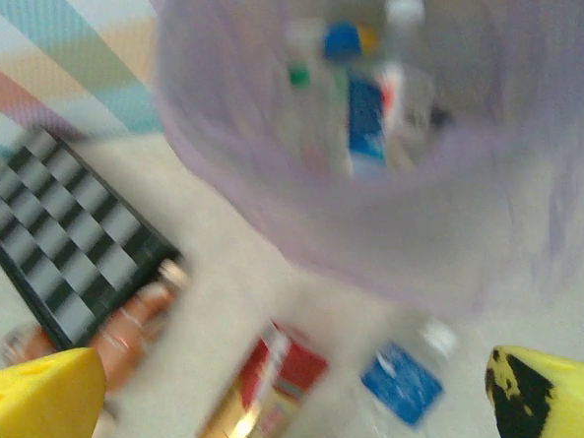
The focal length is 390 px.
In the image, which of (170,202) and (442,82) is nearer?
(442,82)

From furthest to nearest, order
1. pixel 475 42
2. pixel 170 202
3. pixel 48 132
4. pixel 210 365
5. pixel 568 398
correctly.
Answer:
pixel 48 132
pixel 170 202
pixel 210 365
pixel 475 42
pixel 568 398

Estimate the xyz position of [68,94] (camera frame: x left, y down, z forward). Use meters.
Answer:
(0.326, -0.181, 0.558)

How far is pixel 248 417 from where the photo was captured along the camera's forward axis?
0.35 metres

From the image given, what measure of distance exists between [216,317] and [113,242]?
0.17 m

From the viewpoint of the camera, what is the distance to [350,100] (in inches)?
11.25

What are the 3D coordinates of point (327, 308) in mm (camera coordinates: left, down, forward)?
(-39, 100, 430)

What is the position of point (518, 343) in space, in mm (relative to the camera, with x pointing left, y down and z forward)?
(-217, 119, 369)

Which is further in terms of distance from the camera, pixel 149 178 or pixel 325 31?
pixel 149 178

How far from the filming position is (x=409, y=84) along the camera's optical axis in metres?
0.32

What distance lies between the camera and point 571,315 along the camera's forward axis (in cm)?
36.6

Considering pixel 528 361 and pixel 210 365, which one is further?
pixel 210 365

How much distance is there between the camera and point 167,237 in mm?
522

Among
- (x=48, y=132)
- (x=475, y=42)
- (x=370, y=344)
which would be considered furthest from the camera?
(x=48, y=132)

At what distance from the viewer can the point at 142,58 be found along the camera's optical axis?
0.49 metres

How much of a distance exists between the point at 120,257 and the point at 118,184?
0.15 m

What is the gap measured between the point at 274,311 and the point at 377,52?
0.29 m

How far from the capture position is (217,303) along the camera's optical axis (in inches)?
18.44

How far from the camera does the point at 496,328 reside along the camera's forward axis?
1.243ft

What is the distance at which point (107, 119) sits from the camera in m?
0.61

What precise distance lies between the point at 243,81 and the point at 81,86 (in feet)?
1.21

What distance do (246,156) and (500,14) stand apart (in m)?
0.24

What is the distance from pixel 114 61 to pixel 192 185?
18.6 cm
